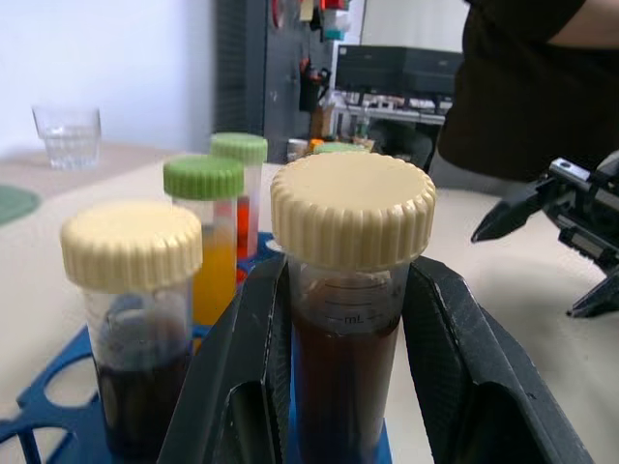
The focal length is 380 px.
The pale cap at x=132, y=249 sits 98 mm from the camera.
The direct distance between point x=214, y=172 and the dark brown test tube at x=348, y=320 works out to 107 mm.
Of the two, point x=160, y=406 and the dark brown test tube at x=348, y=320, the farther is point x=160, y=406.
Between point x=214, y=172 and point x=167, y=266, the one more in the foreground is point x=167, y=266.
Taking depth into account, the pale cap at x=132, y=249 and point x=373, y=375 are 67 mm apart.
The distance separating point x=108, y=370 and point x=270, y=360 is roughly 78 mm.
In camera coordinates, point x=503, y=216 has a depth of 243 mm.
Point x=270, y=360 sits 62 mm from the camera.
